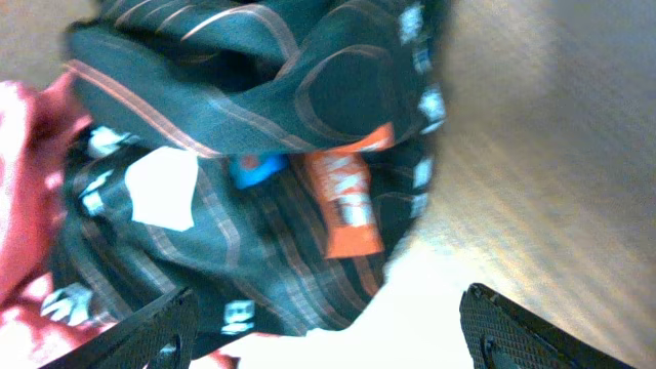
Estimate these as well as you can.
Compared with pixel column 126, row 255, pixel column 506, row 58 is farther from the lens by 4.0 cm.
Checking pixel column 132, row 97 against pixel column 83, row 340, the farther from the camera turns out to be pixel column 83, row 340.
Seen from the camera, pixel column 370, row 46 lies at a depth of 11.0 cm.
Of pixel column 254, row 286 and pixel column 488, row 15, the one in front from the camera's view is pixel column 254, row 286.
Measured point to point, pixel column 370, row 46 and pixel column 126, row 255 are 12.3 cm apart.
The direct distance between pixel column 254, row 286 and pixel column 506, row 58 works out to 16.7 cm.
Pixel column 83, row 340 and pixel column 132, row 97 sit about 12.6 cm from each other.
